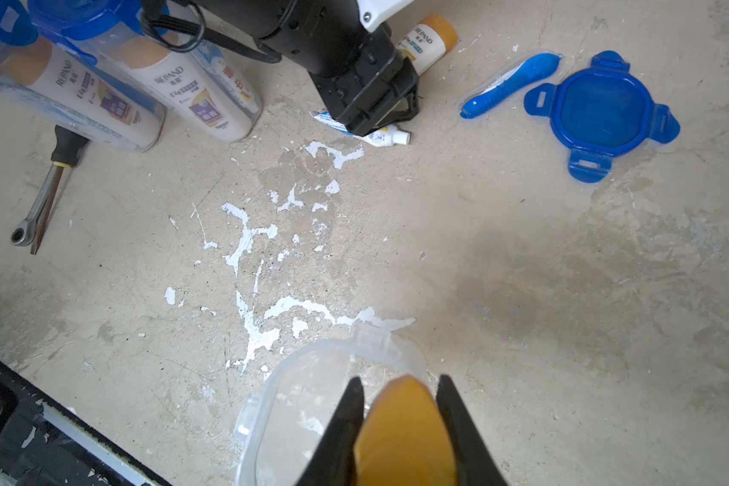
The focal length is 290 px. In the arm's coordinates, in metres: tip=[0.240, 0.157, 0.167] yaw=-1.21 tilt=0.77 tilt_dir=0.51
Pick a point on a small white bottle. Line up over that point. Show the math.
Small white bottle: at (403, 439)
Going straight down, the gripper lands at: (398, 393)
Gap right in the picture ≈ 0.005 m
Gap up in the picture ≈ -0.005 m
Picture right, in the arm's axes = (cos(yaw), sin(yaw)) = (cos(-1.21), sin(-1.21)) = (0.353, -0.936)
Picture up, in the arm's axes = (-sin(yaw), cos(yaw)) = (0.936, 0.353)
Move = gap right × picture right + gap up × picture up = 0.005 × (0.353, -0.936) + (-0.005) × (0.936, 0.353) = (-0.003, -0.006) m
Goal = tip + move = (0.240, 0.157) + (-0.003, -0.006) = (0.237, 0.151) m
Distance to move = √((-0.003)² + (-0.006)²) = 0.007 m
Lined up before the move (within 0.02 m)? 0.007 < 0.02, so yes
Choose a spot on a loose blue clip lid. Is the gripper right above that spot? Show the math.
Loose blue clip lid: at (601, 112)
Going straight down, the gripper lands at: (398, 393)
Gap right in the picture ≈ 0.167 m
Gap up in the picture ≈ 0.194 m
Picture right, in the arm's axes = (cos(yaw), sin(yaw)) = (cos(-1.21), sin(-1.21)) = (0.353, -0.936)
Picture up, in the arm's axes = (-sin(yaw), cos(yaw)) = (0.936, 0.353)
Move = gap right × picture right + gap up × picture up = 0.167 × (0.353, -0.936) + 0.194 × (0.936, 0.353) = (0.241, -0.088) m
Goal = tip + move = (0.240, 0.157) + (0.241, -0.088) = (0.481, 0.069) m
Distance to move = √(0.241² + (-0.088)²) = 0.257 m
Lined up (within 0.02 m)? 0.257 ≥ 0.02, so no
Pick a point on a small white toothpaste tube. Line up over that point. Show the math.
Small white toothpaste tube: at (388, 137)
Going straight down, the gripper lands at: (398, 393)
Gap right in the picture ≈ -0.031 m
Gap up in the picture ≈ 0.186 m
Picture right, in the arm's axes = (cos(yaw), sin(yaw)) = (cos(-1.21), sin(-1.21)) = (0.353, -0.936)
Picture up, in the arm's axes = (-sin(yaw), cos(yaw)) = (0.936, 0.353)
Move = gap right × picture right + gap up × picture up = -0.031 × (0.353, -0.936) + 0.186 × (0.936, 0.353) = (0.163, 0.095) m
Goal = tip + move = (0.240, 0.157) + (0.163, 0.095) = (0.403, 0.252) m
Distance to move = √(0.163² + 0.095²) = 0.189 m
Lined up before the move (within 0.02 m)? 0.189 ≥ 0.02, so no
